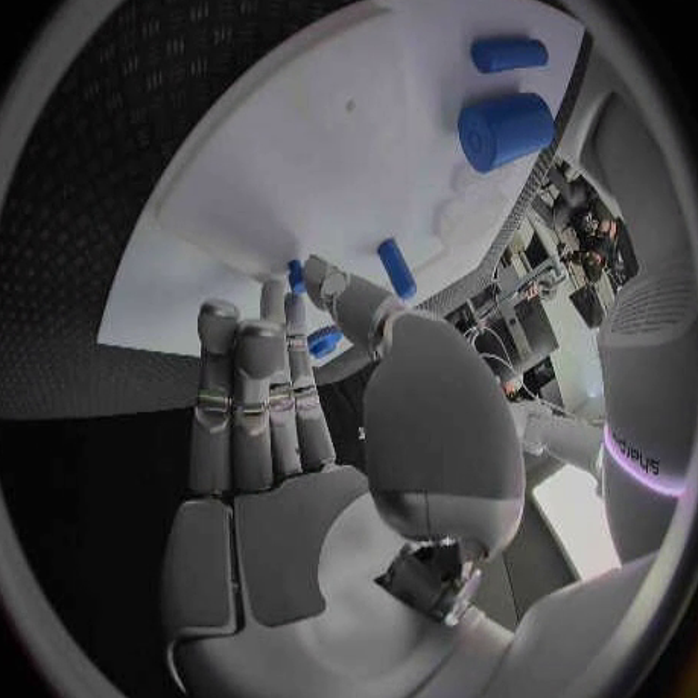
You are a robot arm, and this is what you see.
Quick one: depth of pixel (x=452, y=201)? Use millimetres. Reply in plain English.
Answer: The estimated depth of pixel (x=452, y=201) from the camera is 148 mm.
Quick one: depth of pixel (x=449, y=256)? Use millimetres. Reply in plain English.
Answer: The estimated depth of pixel (x=449, y=256) from the camera is 236 mm.
Quick one: depth of pixel (x=209, y=291)? Use millimetres. Reply in plain English.
Answer: The estimated depth of pixel (x=209, y=291) from the camera is 117 mm.
Quick one: depth of pixel (x=485, y=180)? Use millimetres. Reply in plain English.
Answer: The estimated depth of pixel (x=485, y=180) from the camera is 135 mm.
Quick one: depth of pixel (x=394, y=169)? Use millimetres. Reply in plain English.
Answer: The estimated depth of pixel (x=394, y=169) from the camera is 100 mm.
Quick one: depth of pixel (x=207, y=285)? Use millimetres. Reply in plain English.
Answer: The estimated depth of pixel (x=207, y=285) from the camera is 112 mm.
camera to pixel (x=456, y=233) distance pls
Use millimetres. Reply in plain English.
Answer: The distance from the camera to pixel (x=456, y=233) is 186 mm.
